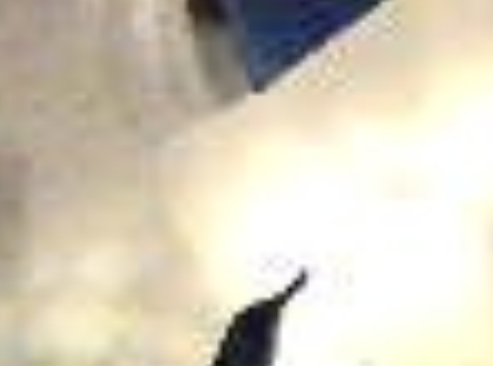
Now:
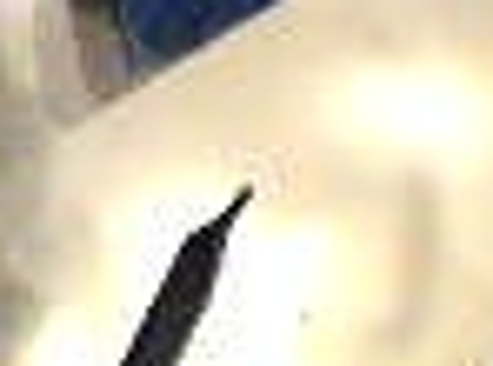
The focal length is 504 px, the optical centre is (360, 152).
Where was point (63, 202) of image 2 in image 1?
[412, 40]
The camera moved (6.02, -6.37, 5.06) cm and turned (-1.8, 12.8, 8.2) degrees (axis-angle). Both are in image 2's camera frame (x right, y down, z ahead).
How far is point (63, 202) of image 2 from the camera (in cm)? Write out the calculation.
Match in image 1: (412, 40)
Lens distortion: too large to triangulate
Estimated depth ≈ 13.8 cm
